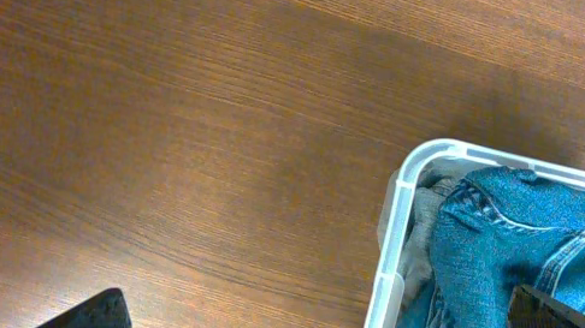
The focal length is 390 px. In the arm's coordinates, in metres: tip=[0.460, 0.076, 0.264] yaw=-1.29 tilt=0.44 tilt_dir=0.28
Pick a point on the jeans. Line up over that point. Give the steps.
Jeans: pixel (527, 231)
Spot straight below the gripper: (320, 200)
Offset right in the picture: about 0.131 m
Offset up in the picture: about -0.007 m
Picture right, in the arm's axes = (cos(yaw), sin(yaw)) = (cos(-1.29), sin(-1.29)) = (0.277, -0.961)
Picture up, in the arm's axes = (-sin(yaw), cos(yaw)) = (0.961, 0.277)
Move = offset right * picture right + offset up * picture up = 0.131 * (0.277, -0.961) + (-0.007) * (0.961, 0.277) = (0.030, -0.128) m
New position = tip + move = (0.460, 0.076) + (0.030, -0.128) = (0.490, -0.052) m
Length of the move = sqrt(0.030^2 + (-0.128)^2) = 0.131 m
Lined up already (within 0.02 m)? 0.131 >= 0.02, so no
